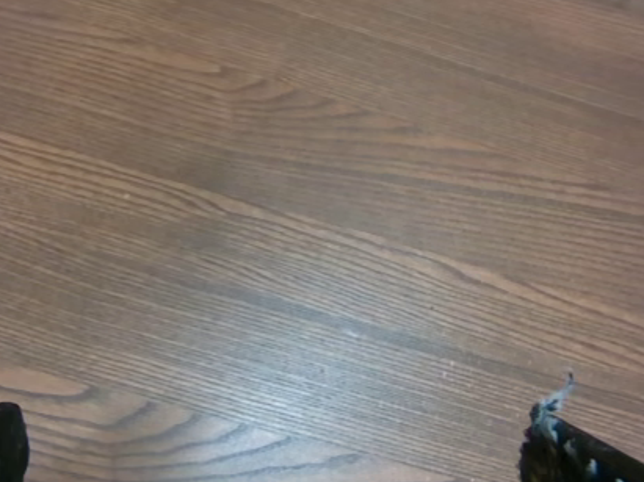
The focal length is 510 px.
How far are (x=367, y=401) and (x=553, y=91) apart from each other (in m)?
0.369

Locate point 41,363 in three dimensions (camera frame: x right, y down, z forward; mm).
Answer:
(-181, 79, 312)

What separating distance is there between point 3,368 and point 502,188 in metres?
0.413

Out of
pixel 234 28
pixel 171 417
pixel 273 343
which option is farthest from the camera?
pixel 234 28

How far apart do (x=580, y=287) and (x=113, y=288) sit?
0.374 metres

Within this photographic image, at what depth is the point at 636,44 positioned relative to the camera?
1.933ft

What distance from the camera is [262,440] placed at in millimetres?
329

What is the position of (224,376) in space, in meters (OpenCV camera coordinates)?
(-0.066, 0.092, 0.339)

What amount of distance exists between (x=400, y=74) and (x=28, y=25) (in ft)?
1.072

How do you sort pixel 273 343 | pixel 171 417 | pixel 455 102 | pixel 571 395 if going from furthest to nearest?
pixel 455 102, pixel 571 395, pixel 273 343, pixel 171 417

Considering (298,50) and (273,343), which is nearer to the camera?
(273,343)

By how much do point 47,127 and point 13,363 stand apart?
0.181 meters

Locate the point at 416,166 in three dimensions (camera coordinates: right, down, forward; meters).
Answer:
(0.080, -0.064, 0.448)

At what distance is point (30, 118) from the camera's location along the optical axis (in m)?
0.376

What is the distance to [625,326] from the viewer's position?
1.435ft

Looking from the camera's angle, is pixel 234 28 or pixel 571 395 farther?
pixel 234 28

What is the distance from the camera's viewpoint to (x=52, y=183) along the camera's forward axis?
36.1 centimetres

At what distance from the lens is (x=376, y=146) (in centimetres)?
44.7

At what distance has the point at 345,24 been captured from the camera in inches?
19.50

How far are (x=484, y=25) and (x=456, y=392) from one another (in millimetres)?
377

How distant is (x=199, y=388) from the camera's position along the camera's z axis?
331 mm

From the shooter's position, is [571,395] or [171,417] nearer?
[171,417]

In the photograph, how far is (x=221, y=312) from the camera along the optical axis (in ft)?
1.166
